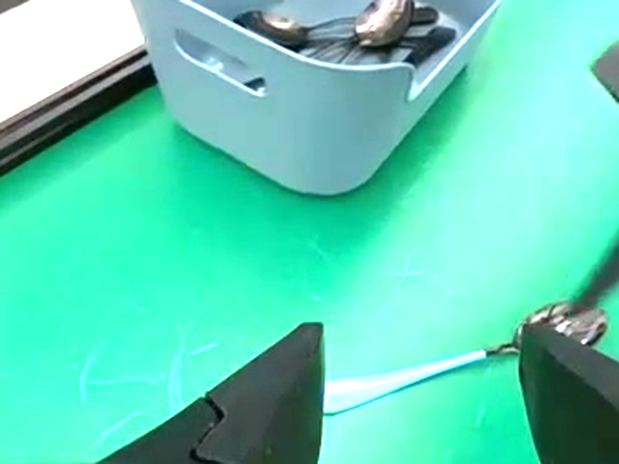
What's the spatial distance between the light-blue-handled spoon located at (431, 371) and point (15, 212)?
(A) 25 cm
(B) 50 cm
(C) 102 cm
A
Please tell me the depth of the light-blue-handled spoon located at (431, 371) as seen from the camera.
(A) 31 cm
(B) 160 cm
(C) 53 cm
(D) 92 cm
A
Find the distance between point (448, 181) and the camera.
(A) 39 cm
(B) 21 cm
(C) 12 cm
A
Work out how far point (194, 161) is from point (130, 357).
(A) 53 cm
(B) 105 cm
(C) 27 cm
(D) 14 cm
D
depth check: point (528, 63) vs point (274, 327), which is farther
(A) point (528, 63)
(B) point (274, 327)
A
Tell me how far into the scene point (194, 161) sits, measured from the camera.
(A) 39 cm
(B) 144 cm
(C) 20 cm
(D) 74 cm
A
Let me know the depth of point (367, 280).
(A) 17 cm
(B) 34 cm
B
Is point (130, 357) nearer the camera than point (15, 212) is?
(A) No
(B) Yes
B
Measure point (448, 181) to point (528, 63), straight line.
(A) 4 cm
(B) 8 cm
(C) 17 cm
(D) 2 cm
C
